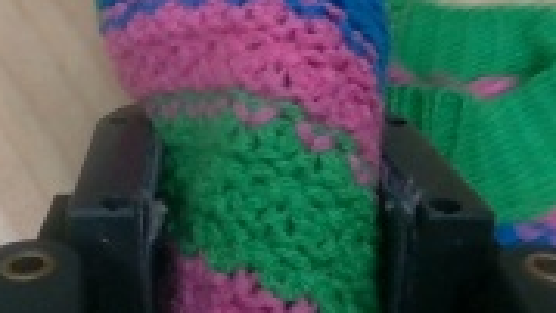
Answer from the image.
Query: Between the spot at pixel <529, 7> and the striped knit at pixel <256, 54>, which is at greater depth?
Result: the spot at pixel <529, 7>
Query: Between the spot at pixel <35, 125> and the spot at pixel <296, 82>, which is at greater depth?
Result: the spot at pixel <35, 125>
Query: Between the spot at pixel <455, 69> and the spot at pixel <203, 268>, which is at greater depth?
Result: the spot at pixel <455, 69>
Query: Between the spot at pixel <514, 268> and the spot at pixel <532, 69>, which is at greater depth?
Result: the spot at pixel <532, 69>
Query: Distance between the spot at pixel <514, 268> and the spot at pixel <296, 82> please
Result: 3.2 centimetres
